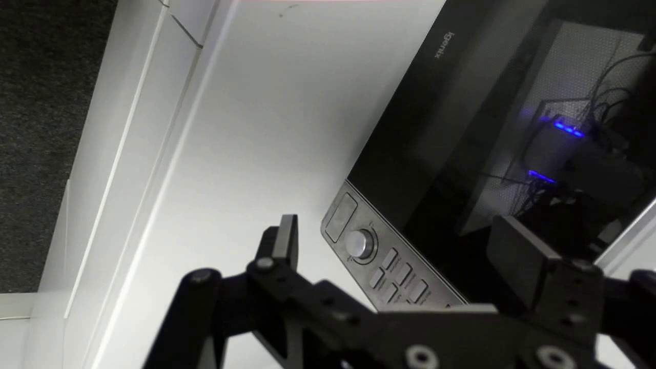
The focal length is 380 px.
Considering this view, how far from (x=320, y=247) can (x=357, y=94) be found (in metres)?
0.217

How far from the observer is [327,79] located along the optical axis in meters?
0.370

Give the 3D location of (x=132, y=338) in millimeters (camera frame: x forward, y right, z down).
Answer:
(434, -227, 176)

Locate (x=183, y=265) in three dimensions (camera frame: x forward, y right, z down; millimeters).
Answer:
(409, -159, 87)

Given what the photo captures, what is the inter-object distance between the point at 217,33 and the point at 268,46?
43 mm

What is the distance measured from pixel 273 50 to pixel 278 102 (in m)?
0.049

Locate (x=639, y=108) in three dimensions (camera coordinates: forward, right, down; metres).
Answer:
(0.232, 0.192, -0.048)

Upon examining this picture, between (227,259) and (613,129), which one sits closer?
(613,129)

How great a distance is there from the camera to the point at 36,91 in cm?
109.7

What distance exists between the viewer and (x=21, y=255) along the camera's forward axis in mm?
1363

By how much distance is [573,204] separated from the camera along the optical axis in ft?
0.837

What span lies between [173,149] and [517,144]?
0.295 m

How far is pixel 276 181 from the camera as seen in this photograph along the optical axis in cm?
40.7

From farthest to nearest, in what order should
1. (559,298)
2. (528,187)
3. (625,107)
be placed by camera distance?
(528,187) → (625,107) → (559,298)

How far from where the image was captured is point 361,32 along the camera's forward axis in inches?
14.14

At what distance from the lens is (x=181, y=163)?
345 millimetres

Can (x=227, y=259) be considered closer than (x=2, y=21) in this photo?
Yes

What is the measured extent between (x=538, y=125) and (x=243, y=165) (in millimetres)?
262

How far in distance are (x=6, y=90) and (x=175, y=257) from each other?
1057 mm

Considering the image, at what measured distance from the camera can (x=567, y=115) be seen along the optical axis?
0.267 metres

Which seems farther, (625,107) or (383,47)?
(383,47)

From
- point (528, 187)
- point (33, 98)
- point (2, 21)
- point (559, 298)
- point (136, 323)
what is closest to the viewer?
point (559, 298)

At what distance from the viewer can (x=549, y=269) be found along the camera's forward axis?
0.421ft
